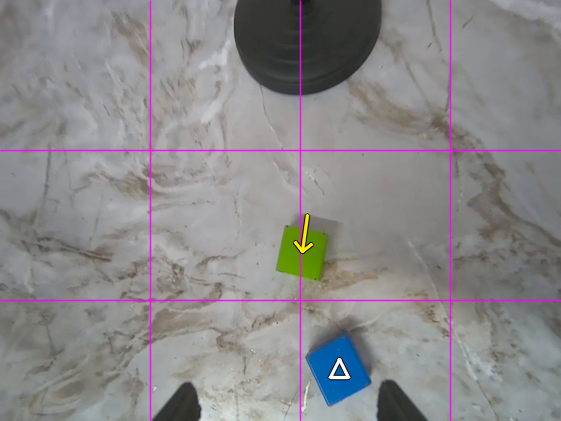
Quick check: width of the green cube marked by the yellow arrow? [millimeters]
~30 millimetres

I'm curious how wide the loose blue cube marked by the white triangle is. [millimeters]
~30 millimetres

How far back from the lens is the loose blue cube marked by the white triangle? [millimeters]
~180 millimetres

